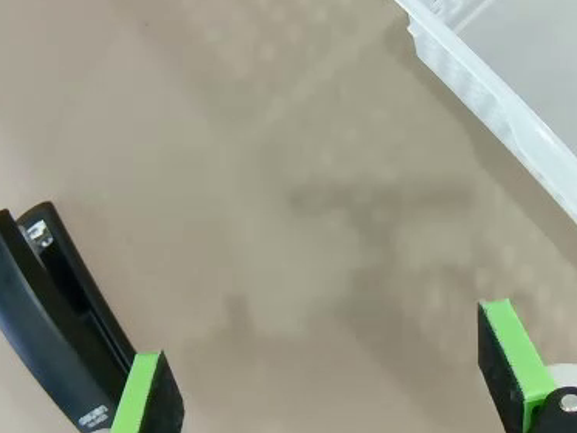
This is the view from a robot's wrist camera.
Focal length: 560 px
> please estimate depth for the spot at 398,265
roughly 9.5 inches
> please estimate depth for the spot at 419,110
roughly 9.5 inches
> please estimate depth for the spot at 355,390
roughly 9.5 inches
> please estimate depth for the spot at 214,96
roughly 10.2 inches
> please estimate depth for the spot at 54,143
roughly 10.8 inches
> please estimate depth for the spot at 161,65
roughly 10.4 inches
